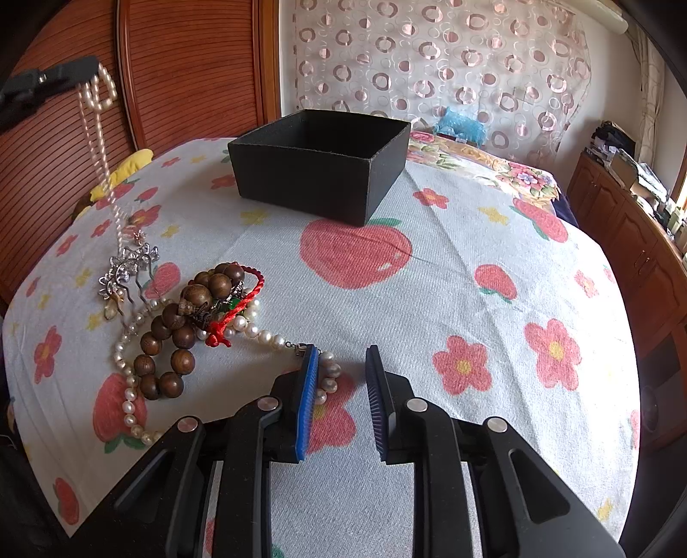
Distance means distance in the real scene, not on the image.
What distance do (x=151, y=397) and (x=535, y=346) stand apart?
0.737ft

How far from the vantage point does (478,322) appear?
0.144 meters

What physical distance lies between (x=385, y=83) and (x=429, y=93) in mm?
332

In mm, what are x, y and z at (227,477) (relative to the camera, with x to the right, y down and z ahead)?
(-28, 45, 47)

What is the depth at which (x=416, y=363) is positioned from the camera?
5.07 inches

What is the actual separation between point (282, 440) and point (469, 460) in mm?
55

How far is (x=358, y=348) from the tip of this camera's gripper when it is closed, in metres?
0.011

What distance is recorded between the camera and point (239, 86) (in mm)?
893

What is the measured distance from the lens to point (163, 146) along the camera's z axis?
705 mm

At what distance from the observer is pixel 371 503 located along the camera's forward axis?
8.4 centimetres

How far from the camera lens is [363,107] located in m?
1.723

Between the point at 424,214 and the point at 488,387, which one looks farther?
the point at 424,214

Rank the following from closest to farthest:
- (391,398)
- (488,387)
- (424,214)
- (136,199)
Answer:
(391,398)
(488,387)
(424,214)
(136,199)

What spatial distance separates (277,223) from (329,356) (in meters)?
0.120

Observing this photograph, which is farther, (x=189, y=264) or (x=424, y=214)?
(x=424, y=214)

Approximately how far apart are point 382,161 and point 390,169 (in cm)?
3.2

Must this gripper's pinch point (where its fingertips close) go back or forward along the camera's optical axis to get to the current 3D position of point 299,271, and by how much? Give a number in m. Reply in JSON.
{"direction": "forward", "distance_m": 0.038}

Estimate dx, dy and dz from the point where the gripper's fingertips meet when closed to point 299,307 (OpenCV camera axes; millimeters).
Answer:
(-26, -26, 21)

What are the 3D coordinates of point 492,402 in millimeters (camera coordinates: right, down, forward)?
(78, 59, 112)

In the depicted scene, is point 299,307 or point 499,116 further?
point 499,116

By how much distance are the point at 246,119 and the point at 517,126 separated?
1.771 meters

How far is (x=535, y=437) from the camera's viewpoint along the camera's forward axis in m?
0.096

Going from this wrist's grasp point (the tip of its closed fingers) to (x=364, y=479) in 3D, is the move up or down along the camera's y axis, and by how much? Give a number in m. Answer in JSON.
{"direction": "down", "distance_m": 0.045}

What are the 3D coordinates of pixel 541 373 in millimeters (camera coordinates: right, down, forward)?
(120, 51, 120)

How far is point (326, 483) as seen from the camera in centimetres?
9.1

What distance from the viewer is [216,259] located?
174 millimetres

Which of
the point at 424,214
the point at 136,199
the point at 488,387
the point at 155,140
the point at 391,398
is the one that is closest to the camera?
the point at 391,398
